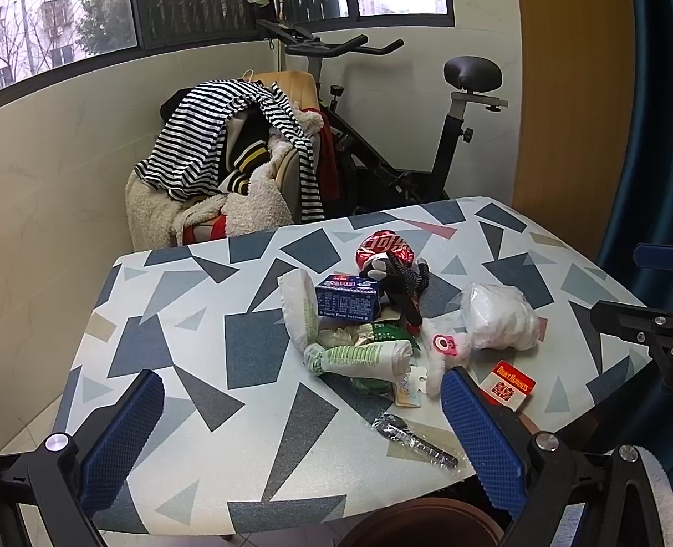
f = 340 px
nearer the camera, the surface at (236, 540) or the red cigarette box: red cigarette box
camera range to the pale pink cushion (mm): Pale pink cushion not visible.
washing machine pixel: Washing machine not found.
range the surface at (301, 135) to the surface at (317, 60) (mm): 494
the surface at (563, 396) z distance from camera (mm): 344
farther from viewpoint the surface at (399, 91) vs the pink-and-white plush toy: surface at (399, 91)
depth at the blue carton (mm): 449
